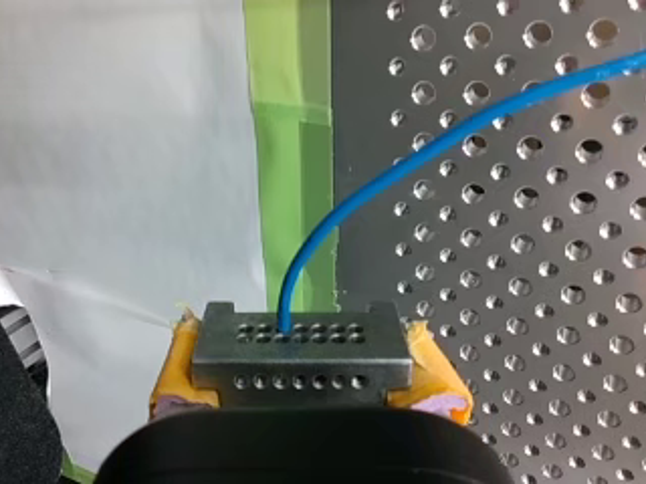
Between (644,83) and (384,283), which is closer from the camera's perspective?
(644,83)

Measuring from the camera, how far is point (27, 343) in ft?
1.76

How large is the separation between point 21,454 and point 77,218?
0.853 feet

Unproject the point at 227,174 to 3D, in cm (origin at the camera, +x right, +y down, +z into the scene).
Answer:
(-4.9, -3.4, 30.6)

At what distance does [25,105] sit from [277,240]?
183mm

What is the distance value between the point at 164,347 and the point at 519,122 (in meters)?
0.28

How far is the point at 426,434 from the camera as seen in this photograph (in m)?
0.07

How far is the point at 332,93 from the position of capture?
25.7cm

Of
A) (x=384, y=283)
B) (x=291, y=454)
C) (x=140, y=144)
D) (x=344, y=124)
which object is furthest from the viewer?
(x=140, y=144)

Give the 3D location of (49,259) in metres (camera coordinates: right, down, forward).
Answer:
(-0.202, 0.013, 0.439)

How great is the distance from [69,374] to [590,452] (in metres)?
0.41

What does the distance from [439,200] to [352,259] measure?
0.06 metres

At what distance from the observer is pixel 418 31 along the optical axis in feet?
0.76

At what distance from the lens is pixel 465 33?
0.22 meters

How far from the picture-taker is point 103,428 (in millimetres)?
500

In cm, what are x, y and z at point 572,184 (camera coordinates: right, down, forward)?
(9.2, -2.1, 23.2)

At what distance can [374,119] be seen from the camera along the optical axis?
0.25 m

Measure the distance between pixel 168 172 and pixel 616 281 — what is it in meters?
0.22

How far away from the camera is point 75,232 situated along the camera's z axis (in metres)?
0.40

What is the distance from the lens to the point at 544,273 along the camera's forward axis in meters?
0.25

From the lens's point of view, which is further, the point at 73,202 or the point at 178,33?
the point at 73,202

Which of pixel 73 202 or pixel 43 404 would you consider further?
pixel 43 404

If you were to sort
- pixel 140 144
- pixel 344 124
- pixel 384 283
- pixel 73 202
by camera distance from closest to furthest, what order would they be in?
1. pixel 344 124
2. pixel 384 283
3. pixel 140 144
4. pixel 73 202
